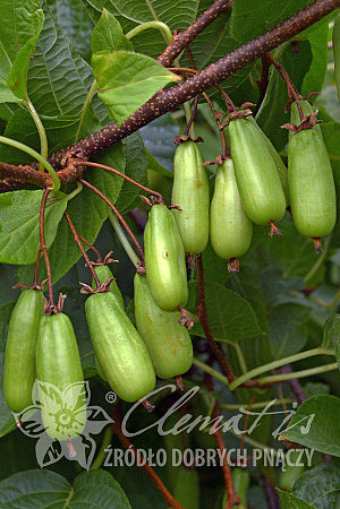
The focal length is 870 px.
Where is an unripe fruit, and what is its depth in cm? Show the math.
Position in the image: (60, 378)
Edges: (53, 315), (67, 439)
Apparent size = sqrt((67 - 53)^2 + (439 - 315)^2) = 125 px
Real size ≈ 3.7 cm
Distance = focal length * real size / apparent size = 870 * 3.7 / 125 = 25.8 cm
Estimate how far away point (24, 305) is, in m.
0.269
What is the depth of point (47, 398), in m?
0.255
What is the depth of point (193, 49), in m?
0.320
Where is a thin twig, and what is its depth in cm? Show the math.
Position in the image: (206, 325)
Edges: (196, 255), (229, 381)
Apparent size = sqrt((229 - 196)^2 + (381 - 255)^2) = 130 px
Real size ≈ 5.2 cm
Distance = focal length * real size / apparent size = 870 * 5.2 / 130 = 34.8 cm
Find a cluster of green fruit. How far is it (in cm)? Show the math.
Position in the image: (254, 188)
Edges: (175, 213), (329, 163)
Apparent size = sqrt((329 - 175)^2 + (213 - 163)^2) = 162 px
Real size ≈ 5.1 cm
Distance = focal length * real size / apparent size = 870 * 5.1 / 162 = 27.4 cm
